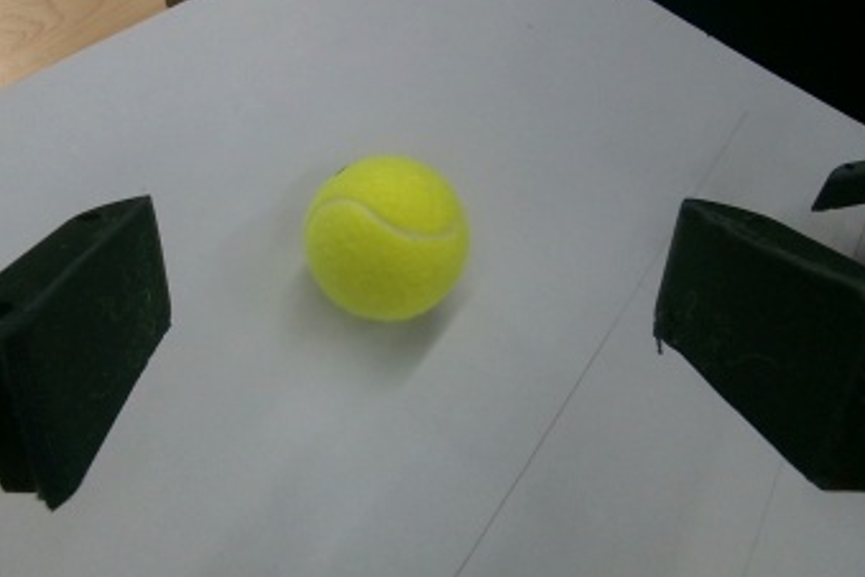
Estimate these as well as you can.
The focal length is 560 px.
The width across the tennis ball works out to 63 mm.
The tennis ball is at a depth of 199 mm.
